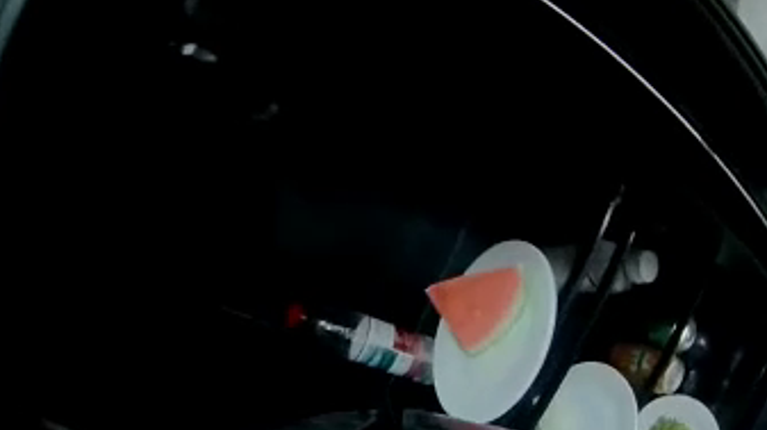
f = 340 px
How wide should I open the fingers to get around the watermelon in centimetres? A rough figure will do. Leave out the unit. 6
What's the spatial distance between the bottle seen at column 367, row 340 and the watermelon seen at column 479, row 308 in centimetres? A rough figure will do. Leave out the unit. 21
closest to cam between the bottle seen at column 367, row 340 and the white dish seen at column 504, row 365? white dish
